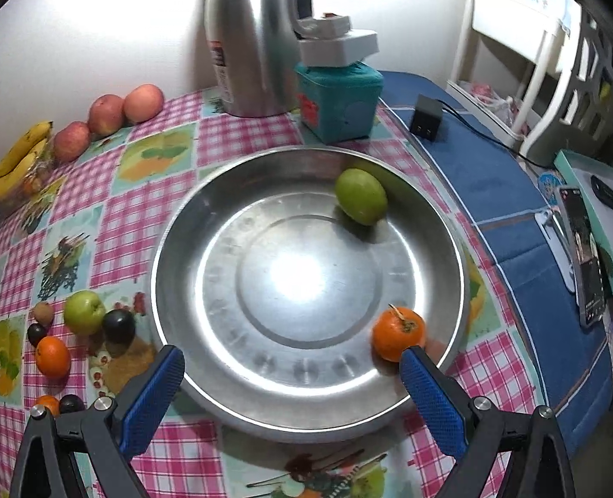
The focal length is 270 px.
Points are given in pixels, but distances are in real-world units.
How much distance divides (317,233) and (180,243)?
0.112m

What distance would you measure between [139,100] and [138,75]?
0.262 feet

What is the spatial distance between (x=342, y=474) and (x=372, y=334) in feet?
0.309

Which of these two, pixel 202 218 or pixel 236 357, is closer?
pixel 236 357

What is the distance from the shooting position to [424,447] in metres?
0.122

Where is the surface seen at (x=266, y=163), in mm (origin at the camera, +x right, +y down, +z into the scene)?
(-35, -78, 229)

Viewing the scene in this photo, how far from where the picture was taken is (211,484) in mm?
110

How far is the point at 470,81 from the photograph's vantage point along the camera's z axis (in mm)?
457

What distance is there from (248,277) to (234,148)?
0.166m

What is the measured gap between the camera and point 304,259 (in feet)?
0.678

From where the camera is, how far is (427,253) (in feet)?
0.642

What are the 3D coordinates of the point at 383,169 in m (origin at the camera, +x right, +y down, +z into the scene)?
(0.068, -0.070, 0.219)

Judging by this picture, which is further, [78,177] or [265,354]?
[78,177]

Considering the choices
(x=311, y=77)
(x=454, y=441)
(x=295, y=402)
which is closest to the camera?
(x=454, y=441)

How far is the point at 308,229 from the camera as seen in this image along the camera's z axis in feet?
0.727

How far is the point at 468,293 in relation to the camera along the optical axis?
15.7 centimetres

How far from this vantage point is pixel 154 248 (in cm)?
17.4

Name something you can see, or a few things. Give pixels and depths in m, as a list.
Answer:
- green fruit (361, 196): 0.201 m
- orange (397, 333): 0.145 m
